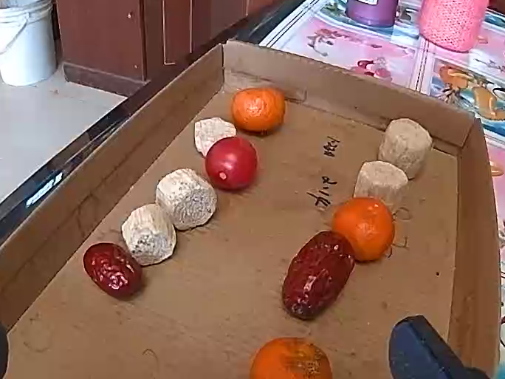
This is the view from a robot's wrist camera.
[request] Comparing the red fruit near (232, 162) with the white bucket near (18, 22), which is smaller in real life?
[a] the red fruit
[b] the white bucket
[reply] [a]
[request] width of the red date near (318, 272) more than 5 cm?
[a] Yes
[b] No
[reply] [b]
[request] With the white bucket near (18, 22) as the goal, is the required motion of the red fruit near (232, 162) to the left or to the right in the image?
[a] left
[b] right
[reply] [a]
